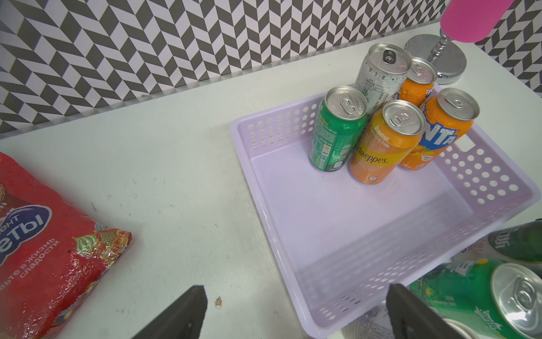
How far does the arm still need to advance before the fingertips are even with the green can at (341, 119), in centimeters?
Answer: 18.1 centimeters.
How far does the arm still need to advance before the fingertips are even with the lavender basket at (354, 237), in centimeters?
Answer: 16.0 centimeters.
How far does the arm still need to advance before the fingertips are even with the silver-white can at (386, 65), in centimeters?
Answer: 20.2 centimeters.
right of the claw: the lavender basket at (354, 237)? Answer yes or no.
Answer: Yes.
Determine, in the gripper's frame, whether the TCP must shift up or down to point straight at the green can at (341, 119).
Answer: Up.
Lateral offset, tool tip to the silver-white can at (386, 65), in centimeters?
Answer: 11.9 centimeters to the right.
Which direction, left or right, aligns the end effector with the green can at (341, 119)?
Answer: Right.
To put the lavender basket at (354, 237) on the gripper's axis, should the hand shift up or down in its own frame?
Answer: Down.
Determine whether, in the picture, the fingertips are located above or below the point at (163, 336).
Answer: Above.
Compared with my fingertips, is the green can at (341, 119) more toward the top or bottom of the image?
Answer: Top.
